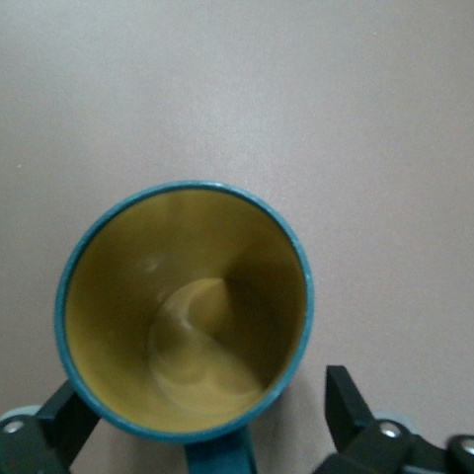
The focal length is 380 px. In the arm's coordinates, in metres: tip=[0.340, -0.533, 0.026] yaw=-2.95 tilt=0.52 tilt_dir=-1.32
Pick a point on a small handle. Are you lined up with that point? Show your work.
Small handle: pixel (226, 454)
Going straight down, the gripper lands at: (221, 390)
Error right in the picture: about 0.009 m
Error up in the picture: about -0.022 m
Picture right, in the arm's axes = (cos(yaw), sin(yaw)) = (cos(-2.95), sin(-2.95)) = (-0.982, -0.190)
Picture up, in the arm's axes = (-sin(yaw), cos(yaw)) = (0.190, -0.982)
Move = error right * picture right + error up * picture up = 0.009 * (-0.982, -0.190) + (-0.022) * (0.190, -0.982) = (-0.013, 0.020) m
Target = tip + move = (0.340, -0.533) + (-0.013, 0.020) = (0.327, -0.513) m
Length of the move = sqrt((-0.013)^2 + 0.020^2) = 0.024 m
Lined up (within 0.02 m)? 0.024 >= 0.02, so no
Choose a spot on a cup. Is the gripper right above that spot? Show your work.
Cup: pixel (184, 310)
Going straight down, the gripper lands at: (221, 390)
Error right in the picture: about -0.019 m
Error up in the picture: about 0.041 m
Picture right, in the arm's axes = (cos(yaw), sin(yaw)) = (cos(-2.95), sin(-2.95)) = (-0.982, -0.190)
Picture up, in the arm's axes = (-sin(yaw), cos(yaw)) = (0.190, -0.982)
Move = error right * picture right + error up * picture up = -0.019 * (-0.982, -0.190) + 0.041 * (0.190, -0.982) = (0.026, -0.037) m
Target = tip + move = (0.340, -0.533) + (0.026, -0.037) = (0.366, -0.570) m
Length of the move = sqrt(0.026^2 + (-0.037)^2) = 0.045 m
Lined up (within 0.02 m)? 0.045 >= 0.02, so no
